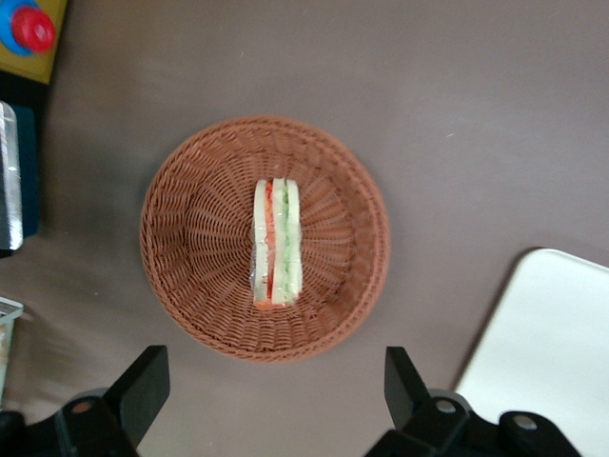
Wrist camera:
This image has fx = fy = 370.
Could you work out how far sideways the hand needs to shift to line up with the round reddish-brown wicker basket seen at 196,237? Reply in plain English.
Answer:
About 5.1 in to the left, I think.
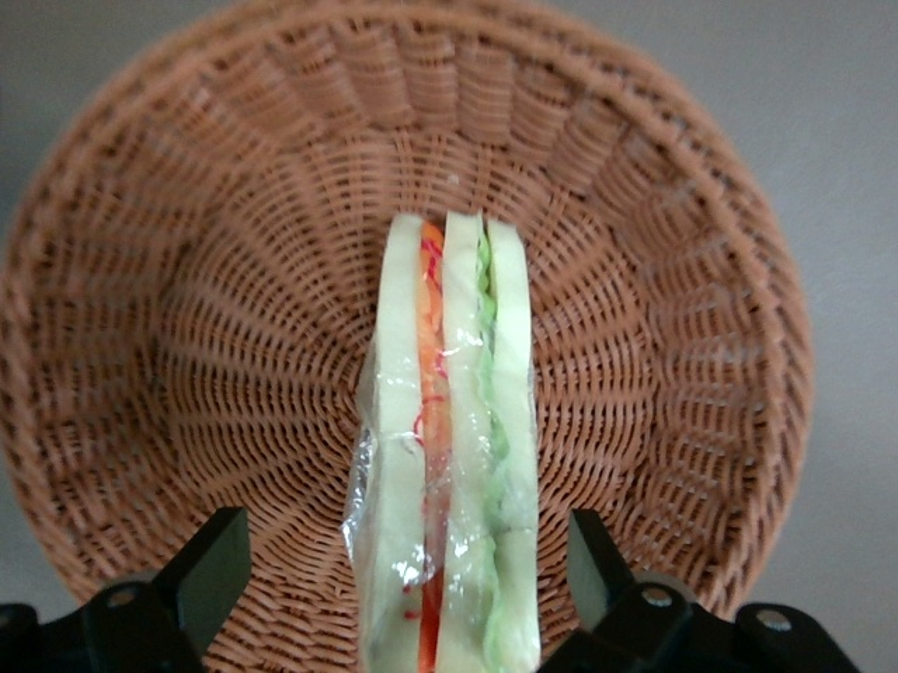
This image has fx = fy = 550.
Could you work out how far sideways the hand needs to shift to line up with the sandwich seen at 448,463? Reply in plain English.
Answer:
About 0.4 in to the right, I think.
